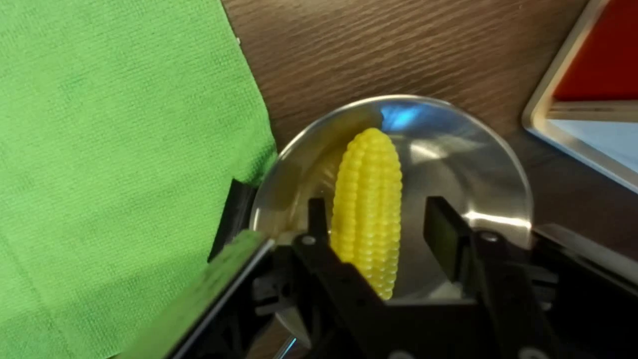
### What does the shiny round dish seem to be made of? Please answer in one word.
Metal

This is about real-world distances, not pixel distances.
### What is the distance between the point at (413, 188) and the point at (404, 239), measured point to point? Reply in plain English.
Around 0.029 m.

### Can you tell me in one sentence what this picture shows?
A robot gripper is positioned over a shiny round metal dish holding a yellow corn cob, with a green cloth beside it on a dark wooden surface.

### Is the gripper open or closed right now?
The gripper is open.

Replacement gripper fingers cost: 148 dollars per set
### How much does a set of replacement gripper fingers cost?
148 dollars per set

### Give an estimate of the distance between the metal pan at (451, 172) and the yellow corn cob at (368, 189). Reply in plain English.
~0.052 m

